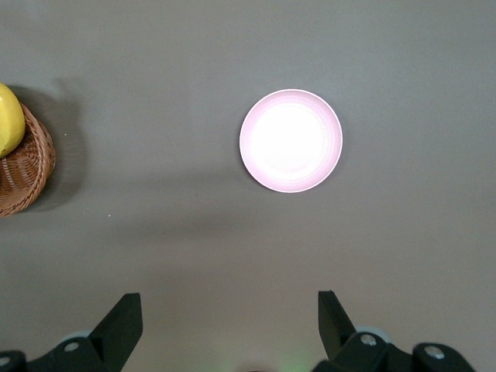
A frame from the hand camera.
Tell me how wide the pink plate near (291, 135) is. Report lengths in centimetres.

19.6cm.

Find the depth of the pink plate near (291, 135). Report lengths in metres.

0.585m.

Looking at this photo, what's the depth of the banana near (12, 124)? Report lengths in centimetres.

50.0cm.

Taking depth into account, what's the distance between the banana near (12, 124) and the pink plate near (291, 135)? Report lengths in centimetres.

48.8cm.

